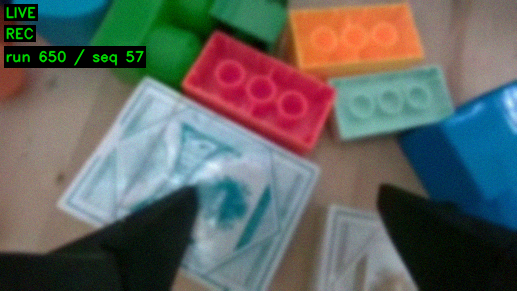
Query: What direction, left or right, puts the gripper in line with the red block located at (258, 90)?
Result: left
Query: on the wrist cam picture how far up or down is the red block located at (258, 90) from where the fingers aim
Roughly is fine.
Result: up by 0.04 metres
